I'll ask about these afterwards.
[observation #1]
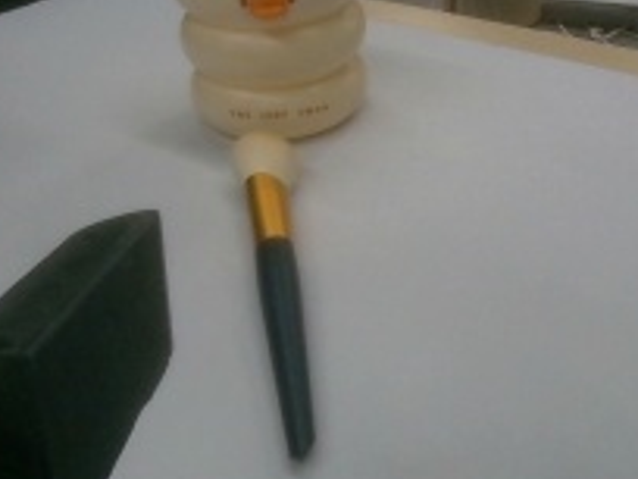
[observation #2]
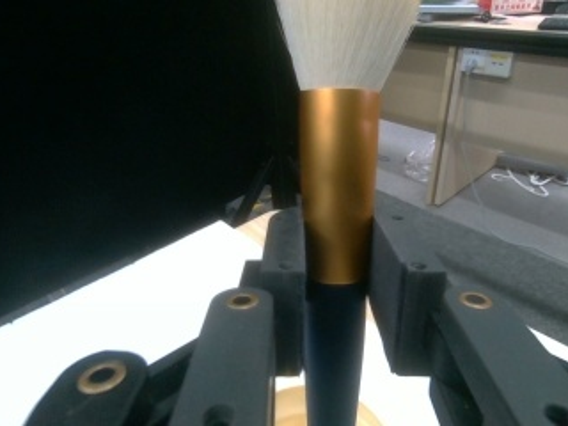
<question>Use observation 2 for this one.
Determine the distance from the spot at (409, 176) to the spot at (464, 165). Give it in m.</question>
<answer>Looks like 0.303 meters.</answer>
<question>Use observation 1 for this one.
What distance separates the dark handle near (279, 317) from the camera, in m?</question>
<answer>I'd say 0.249 meters.</answer>
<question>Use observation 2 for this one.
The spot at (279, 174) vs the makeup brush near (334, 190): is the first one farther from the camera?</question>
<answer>yes</answer>
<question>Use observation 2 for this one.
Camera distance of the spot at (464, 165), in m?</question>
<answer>Approximately 1.773 meters.</answer>
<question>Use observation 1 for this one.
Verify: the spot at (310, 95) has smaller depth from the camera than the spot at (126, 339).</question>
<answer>no</answer>
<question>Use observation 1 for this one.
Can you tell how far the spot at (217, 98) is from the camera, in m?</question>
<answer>Roughly 0.366 meters.</answer>
